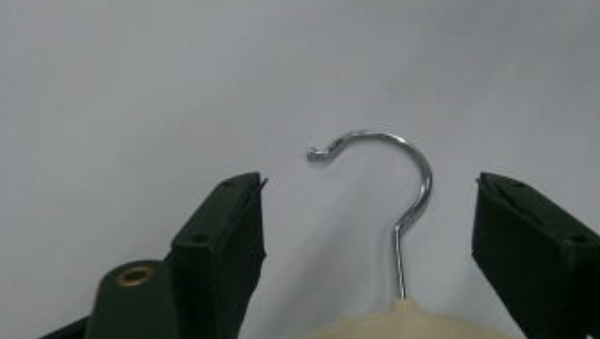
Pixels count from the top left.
Using depth, how far is the chrome hook at (427, 184) from the surface at (93, 241)? Reply in plain English.
Best guess: 13.7 cm.
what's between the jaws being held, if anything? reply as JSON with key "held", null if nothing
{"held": null}
Guess how far the surface at (93, 241) is from the lens. Reply in plain English.
Maybe 15.6 cm.
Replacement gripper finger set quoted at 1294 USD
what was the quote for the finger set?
1294 USD
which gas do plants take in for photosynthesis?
carbon dioxide
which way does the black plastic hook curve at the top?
it's shiny silver metal, not black plastic; curves left
Which is farther out, the surface at (393, 120) or the surface at (415, 313)? Reply in plain English.
The surface at (393, 120) sits farther back.
Give me the range from the camera to the chrome hook at (427, 184). Reply in plain English.
I'd estimate 16.4 cm.
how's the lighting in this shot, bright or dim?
fairly dim, soft shadows
